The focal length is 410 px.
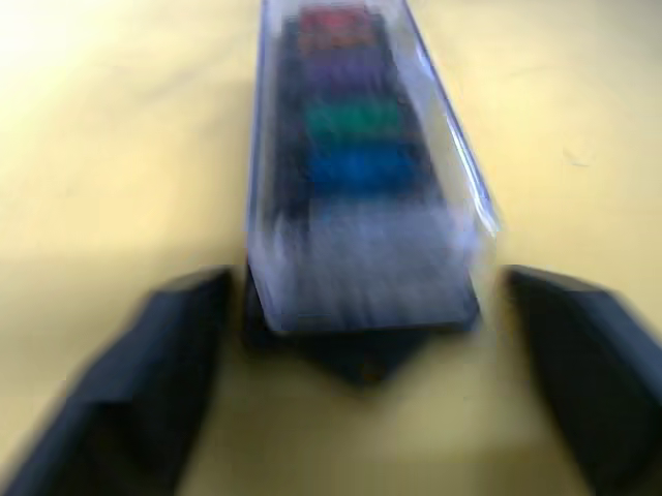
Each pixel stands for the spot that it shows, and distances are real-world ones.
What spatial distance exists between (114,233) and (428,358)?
94 millimetres

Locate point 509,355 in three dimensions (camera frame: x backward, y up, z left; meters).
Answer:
(-0.091, -0.024, -0.040)

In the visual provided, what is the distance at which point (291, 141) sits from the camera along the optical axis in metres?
0.10

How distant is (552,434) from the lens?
0.08m

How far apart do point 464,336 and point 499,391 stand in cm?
1.3

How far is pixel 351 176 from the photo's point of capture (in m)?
0.09

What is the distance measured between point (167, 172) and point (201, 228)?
0.096 feet

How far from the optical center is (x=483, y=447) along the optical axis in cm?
8.0

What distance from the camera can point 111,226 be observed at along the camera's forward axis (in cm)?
12.0

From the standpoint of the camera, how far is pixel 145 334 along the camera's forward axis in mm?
67

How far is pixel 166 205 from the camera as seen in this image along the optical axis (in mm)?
124

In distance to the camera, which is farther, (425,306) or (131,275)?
(131,275)

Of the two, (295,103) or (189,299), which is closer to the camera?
(189,299)

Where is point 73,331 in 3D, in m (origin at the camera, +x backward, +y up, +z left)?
(-0.100, -0.021, 0.064)

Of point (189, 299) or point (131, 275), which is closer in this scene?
point (189, 299)

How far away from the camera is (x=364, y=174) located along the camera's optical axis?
88 millimetres

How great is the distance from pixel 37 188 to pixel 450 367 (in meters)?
0.14

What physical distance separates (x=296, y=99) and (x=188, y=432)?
0.265 feet

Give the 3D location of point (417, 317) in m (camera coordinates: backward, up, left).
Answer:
(-0.080, -0.014, -0.017)

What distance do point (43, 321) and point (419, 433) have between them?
0.310 feet

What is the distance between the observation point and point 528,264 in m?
0.10
